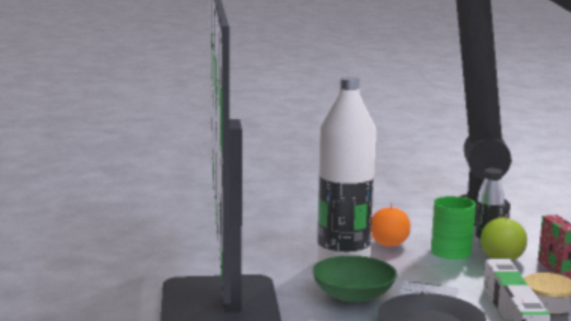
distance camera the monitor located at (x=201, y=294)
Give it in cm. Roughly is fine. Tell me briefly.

Close to 139 cm.

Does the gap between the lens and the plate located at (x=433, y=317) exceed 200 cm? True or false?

False

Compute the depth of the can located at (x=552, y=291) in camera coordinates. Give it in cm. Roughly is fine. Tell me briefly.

Depth: 135 cm.

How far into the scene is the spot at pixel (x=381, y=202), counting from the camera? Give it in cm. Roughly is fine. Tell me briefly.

Close to 184 cm.

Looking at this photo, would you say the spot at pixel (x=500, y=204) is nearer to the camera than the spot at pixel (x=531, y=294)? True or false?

False

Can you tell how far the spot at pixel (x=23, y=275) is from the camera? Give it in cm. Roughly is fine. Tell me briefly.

147 cm, roughly.

